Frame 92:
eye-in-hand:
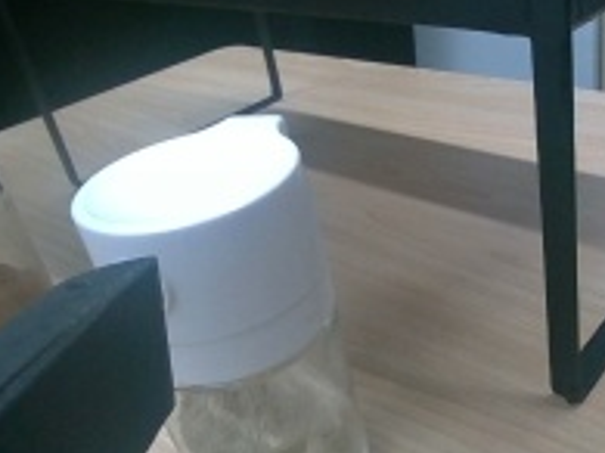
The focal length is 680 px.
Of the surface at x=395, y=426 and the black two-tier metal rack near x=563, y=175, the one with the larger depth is the surface at x=395, y=426.
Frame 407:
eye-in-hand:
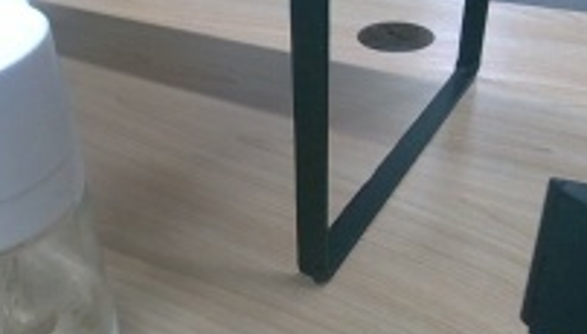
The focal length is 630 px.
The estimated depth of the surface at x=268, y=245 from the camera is 31.2 cm.
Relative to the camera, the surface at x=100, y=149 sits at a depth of 38.2 cm.
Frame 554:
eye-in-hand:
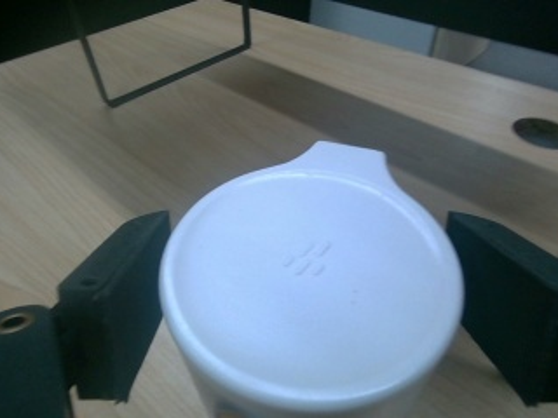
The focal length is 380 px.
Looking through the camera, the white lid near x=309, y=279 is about 7.4 cm away.
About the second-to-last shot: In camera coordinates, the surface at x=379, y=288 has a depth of 29.1 cm.
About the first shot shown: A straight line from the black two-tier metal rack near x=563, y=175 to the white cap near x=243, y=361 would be 12.3 cm long.
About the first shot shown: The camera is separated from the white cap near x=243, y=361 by 20.3 cm.
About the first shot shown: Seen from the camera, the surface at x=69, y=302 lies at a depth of 8.5 cm.
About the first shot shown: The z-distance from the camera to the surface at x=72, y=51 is 107.6 cm.
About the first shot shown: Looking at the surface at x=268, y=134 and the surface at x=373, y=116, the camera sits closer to the surface at x=268, y=134.
